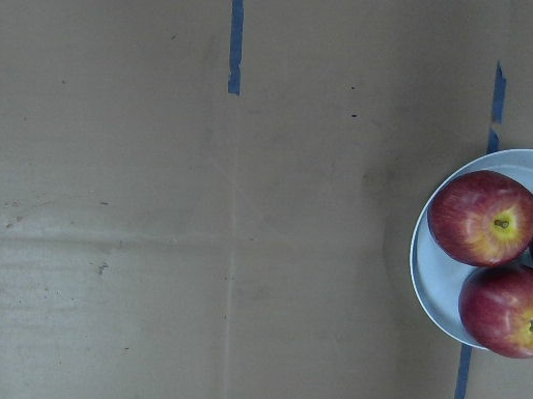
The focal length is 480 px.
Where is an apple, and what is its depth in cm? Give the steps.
Location: (480, 217)
Endpoints: (481, 171), (481, 265)
Size in the image = 265 - 171 = 94 px
Physical size ~ 7.7 cm
Distance = focal length * physical size / size in the image = 480 * 7.7 / 94 = 39.3 cm
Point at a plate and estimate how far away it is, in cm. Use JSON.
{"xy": [439, 275], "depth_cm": 44.9}
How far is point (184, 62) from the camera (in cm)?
42.4
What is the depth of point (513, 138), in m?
0.43
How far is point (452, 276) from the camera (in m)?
0.45
